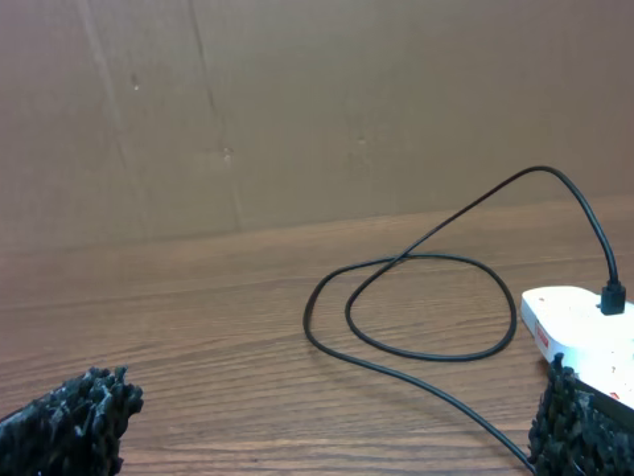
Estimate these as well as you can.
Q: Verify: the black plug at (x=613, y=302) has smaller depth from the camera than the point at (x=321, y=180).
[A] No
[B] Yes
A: [B]
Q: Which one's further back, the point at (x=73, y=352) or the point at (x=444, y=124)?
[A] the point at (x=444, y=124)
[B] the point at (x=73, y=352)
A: [A]
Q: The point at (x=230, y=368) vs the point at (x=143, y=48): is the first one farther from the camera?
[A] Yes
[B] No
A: [B]
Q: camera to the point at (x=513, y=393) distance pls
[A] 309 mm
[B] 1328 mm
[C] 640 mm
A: [A]
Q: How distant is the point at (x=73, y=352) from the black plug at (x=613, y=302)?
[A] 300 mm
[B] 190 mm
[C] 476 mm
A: [C]
